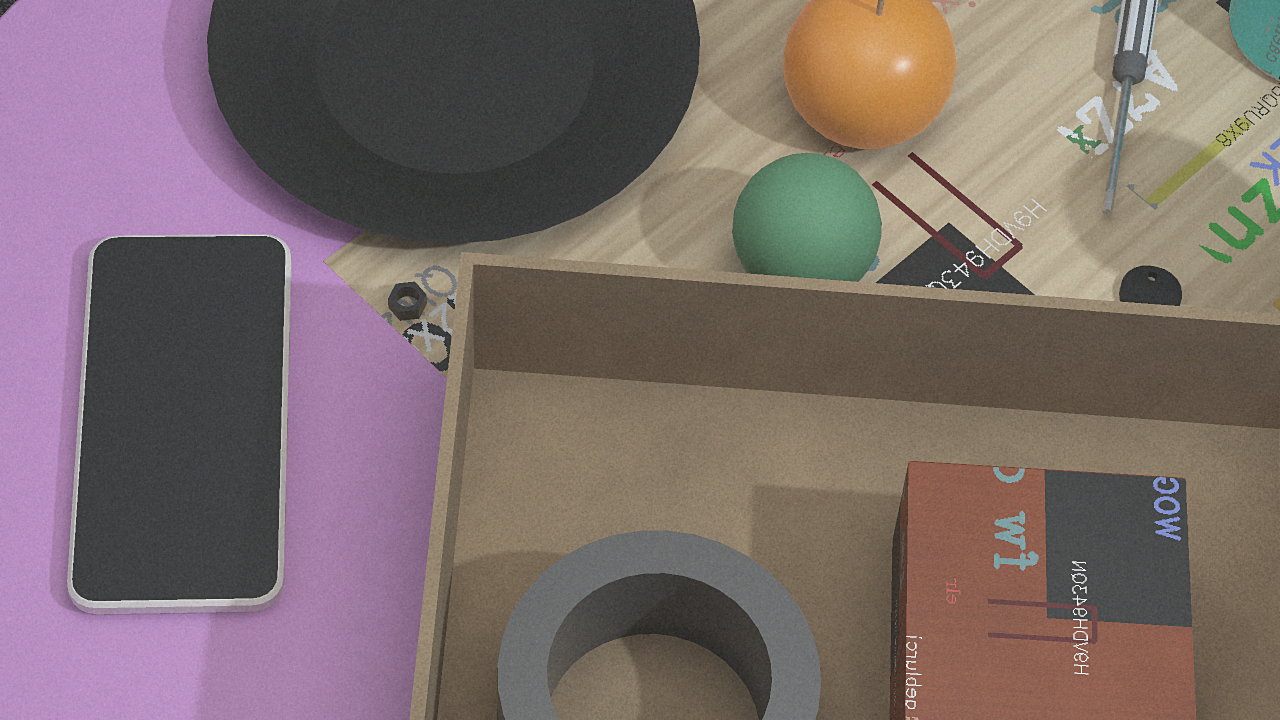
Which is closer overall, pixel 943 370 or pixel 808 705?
pixel 808 705

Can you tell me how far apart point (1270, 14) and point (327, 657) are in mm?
454

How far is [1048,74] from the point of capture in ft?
3.856

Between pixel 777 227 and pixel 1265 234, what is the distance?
8.18 inches

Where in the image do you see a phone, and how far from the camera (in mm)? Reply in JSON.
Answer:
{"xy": [182, 426], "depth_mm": 1062}

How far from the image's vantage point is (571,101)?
45.36 inches

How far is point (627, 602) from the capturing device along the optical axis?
1008 millimetres

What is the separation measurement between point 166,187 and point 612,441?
0.680ft

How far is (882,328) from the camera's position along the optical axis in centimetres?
104.6

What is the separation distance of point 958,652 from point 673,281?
0.553 ft

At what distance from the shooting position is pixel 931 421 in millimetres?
1084

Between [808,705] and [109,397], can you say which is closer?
[808,705]

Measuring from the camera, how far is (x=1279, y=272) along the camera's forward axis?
1130 mm

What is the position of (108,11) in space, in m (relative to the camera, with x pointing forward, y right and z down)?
(1.170, -0.216, -0.141)

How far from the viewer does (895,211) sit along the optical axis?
3.729 ft

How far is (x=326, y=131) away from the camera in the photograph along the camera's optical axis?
1135mm

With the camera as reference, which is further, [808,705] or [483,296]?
[483,296]

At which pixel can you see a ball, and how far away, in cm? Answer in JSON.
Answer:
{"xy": [807, 220], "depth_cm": 106.8}

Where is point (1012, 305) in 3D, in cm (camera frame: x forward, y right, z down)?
(102.7, 13.3, -1.9)
